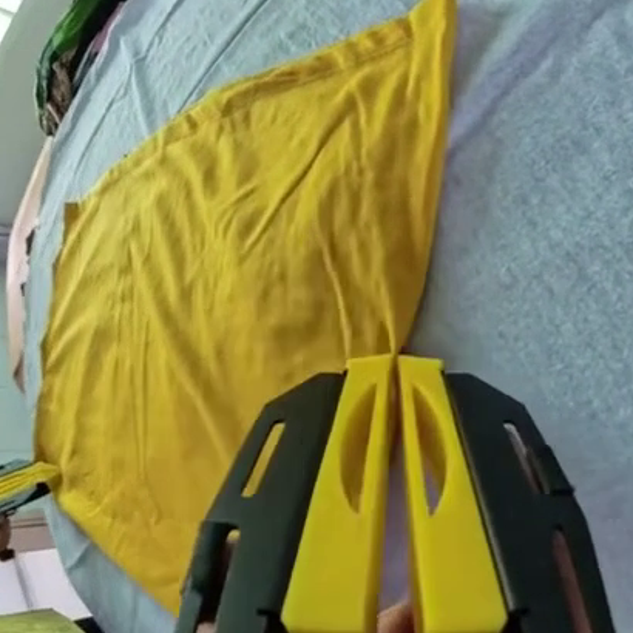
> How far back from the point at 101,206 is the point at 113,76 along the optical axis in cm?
19.1
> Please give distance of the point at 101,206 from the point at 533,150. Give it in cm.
54.2
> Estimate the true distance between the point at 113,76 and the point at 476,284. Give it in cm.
85.6
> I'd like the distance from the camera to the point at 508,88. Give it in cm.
19.4
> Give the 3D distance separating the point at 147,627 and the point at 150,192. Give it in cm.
44.4
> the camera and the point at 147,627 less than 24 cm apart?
No.
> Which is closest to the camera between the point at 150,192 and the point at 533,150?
point at 533,150
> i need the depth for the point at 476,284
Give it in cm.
19.0
